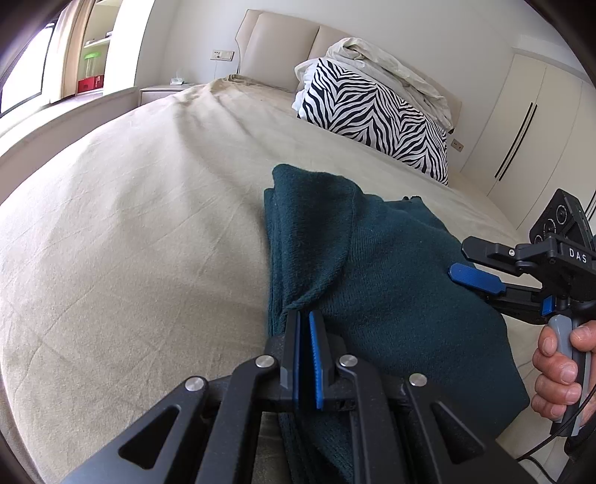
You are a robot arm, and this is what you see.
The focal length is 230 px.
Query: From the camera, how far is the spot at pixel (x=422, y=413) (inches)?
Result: 1.9 in
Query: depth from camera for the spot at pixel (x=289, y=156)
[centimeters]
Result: 30.9 cm
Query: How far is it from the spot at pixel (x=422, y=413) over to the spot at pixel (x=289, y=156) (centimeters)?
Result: 32.8 cm
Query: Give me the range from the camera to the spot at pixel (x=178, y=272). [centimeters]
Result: 11.8 cm
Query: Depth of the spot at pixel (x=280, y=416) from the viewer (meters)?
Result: 0.081 m
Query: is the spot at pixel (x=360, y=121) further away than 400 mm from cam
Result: yes
